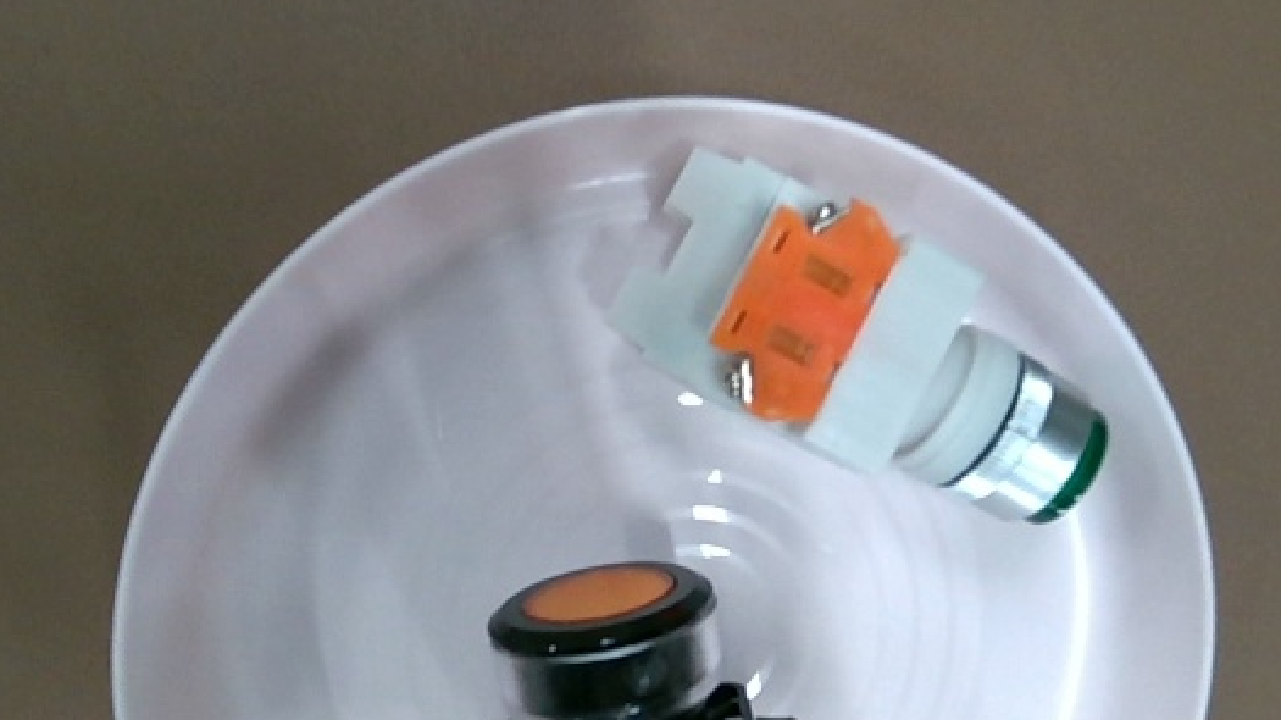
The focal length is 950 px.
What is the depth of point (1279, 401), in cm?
18.7
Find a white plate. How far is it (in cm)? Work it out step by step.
Location: (416, 433)
Edge pixels: (146, 482), (1202, 510)
Size in the image = √((1202 − 146)² + (510 − 482)²) = 1056 px
True size ≈ 17.6 cm
Depth = focal length × true size / size in the image = 950 × 17.6 / 1056 = 15.8 cm
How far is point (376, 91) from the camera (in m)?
0.16
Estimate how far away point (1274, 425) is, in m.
0.19
